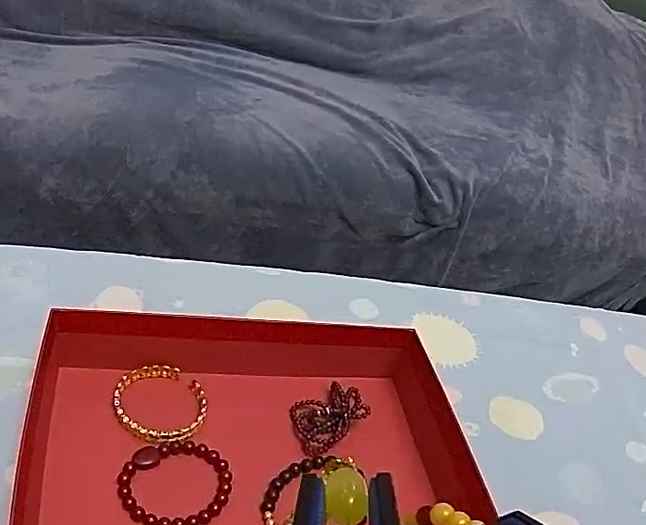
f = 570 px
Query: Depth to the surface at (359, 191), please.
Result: Around 91.0 centimeters
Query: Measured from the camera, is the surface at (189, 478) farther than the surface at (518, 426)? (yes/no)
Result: No
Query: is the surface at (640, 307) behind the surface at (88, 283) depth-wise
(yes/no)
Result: Yes
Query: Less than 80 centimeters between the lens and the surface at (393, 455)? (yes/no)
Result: Yes
